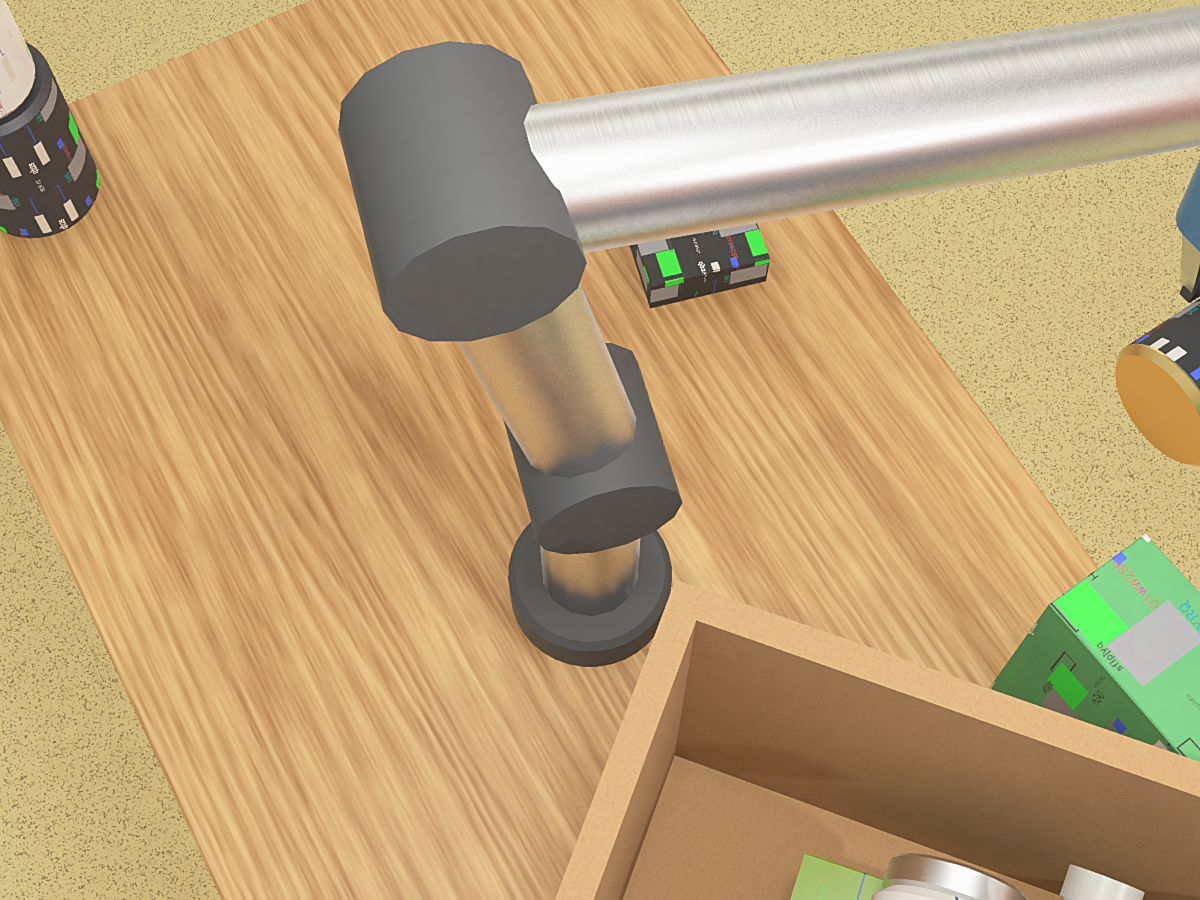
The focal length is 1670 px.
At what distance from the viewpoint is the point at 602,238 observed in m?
0.56

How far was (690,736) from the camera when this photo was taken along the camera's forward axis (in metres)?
0.85

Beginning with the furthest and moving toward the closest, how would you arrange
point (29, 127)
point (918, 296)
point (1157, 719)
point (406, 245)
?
point (918, 296) > point (29, 127) > point (1157, 719) > point (406, 245)

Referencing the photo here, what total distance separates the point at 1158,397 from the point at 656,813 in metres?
0.34

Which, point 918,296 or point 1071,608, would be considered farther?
point 918,296

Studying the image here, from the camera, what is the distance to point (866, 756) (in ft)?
2.55

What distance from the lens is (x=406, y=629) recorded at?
0.93m

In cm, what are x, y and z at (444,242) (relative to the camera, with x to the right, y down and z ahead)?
(-4.8, -6.4, 51.5)

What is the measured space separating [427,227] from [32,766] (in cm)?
118.4

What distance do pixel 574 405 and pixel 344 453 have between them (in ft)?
1.11

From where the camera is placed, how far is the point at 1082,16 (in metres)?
1.92

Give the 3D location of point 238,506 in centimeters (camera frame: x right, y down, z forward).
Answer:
(-20.7, 3.2, 96.1)

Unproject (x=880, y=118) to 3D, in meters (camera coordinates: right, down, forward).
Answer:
(0.095, -0.113, 0.568)

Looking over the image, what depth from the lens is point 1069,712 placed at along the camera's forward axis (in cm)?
80.1

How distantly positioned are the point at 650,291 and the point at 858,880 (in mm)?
371

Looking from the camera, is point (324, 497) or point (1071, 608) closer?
point (1071, 608)

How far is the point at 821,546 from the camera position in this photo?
95.1 centimetres

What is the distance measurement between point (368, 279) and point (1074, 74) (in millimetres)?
537

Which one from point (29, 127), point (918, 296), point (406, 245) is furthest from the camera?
point (918, 296)

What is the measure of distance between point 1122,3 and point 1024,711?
1451mm

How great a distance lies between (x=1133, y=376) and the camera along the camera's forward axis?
87.5 centimetres

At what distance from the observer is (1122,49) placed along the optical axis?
1.943 feet
